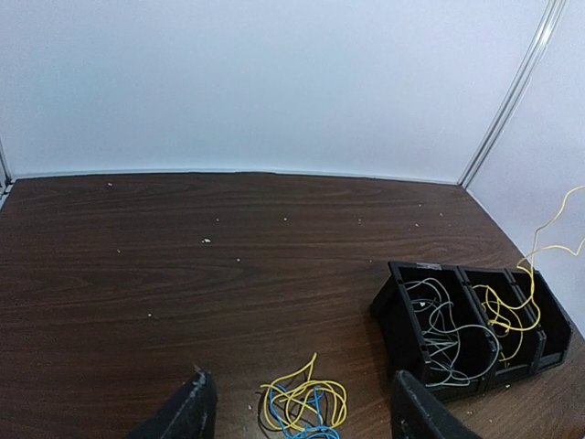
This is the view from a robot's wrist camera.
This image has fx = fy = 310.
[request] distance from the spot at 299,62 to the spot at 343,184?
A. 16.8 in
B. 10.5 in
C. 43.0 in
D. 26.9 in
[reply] B.
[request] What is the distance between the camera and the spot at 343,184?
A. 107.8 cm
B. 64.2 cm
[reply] B.
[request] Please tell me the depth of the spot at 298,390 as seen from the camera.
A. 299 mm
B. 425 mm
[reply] A.
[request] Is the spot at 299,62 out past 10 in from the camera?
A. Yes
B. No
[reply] A.
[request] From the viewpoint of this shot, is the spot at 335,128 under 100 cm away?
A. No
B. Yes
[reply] B.
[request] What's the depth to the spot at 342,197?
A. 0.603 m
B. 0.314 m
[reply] A.
